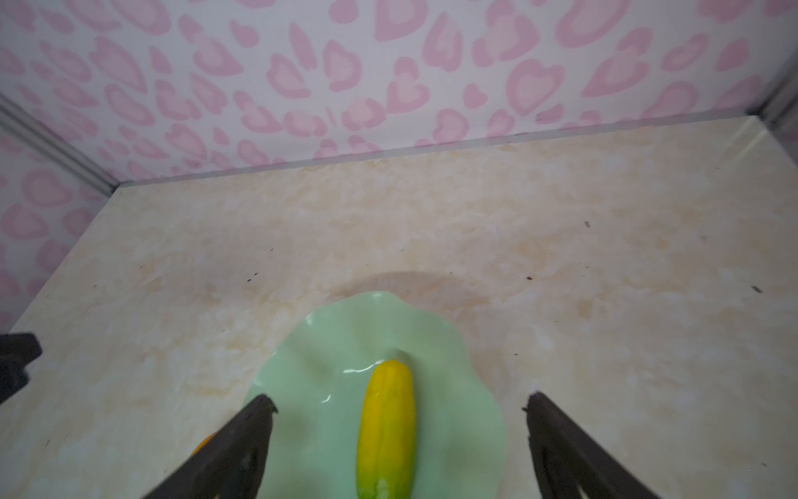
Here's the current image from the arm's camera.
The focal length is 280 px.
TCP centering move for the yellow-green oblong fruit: 0.006 meters to the left, then 0.143 meters down
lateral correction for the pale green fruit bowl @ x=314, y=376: left
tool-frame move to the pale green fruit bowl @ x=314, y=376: 0.081 meters to the left, then 0.149 meters down, then 0.139 meters forward
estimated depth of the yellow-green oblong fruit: 0.223 meters
